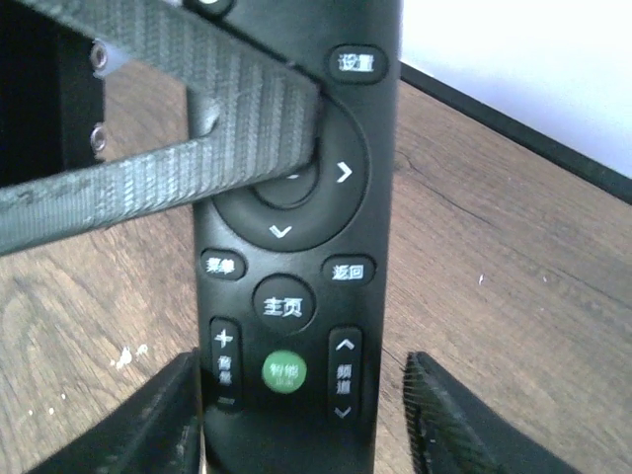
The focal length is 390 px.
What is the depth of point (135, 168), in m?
0.063
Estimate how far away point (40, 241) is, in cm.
6.3
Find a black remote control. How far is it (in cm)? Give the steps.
Pixel: (292, 247)
Opposite edges: (195, 229), (387, 241)
Span in the image = √((387 − 195)² + (241 − 229)²) = 192 px
Actual span ≈ 3.7 cm
Depth = focal length × actual span / span in the image = 390 × 3.7 / 192 = 7.5 cm
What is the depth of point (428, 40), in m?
0.401
